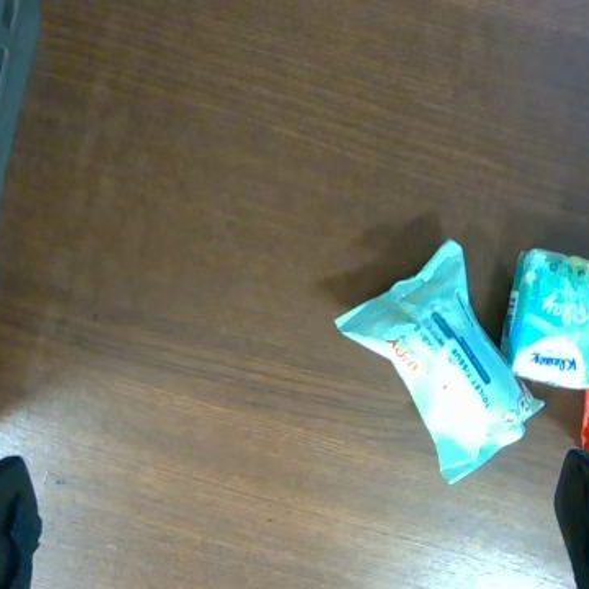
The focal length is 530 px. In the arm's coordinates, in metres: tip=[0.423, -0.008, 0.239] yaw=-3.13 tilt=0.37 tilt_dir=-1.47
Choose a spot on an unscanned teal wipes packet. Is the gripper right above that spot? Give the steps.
Unscanned teal wipes packet: at (416, 324)
Where the gripper would land: (311, 314)
Error right in the image ≈ 0.060 m
Error up in the image ≈ 0.000 m
Image right, in the arm's axes = (cos(yaw), sin(yaw)) = (cos(-3.13), sin(-3.13)) = (-1.000, -0.012)
Image up, in the arm's axes = (-sin(yaw), cos(yaw)) = (0.012, -1.000)
Move = error right × image right + error up × image up = 0.060 × (-1.000, -0.012) + 0.000 × (0.012, -1.000) = (-0.060, -0.001) m
Target = tip + move = (0.423, -0.008) + (-0.060, -0.001) = (0.363, -0.009) m
Length of the move = √((-0.060)² + (-0.001)²) = 0.060 m
Lined up (within 0.02 m)? 0.060 ≥ 0.02, so no
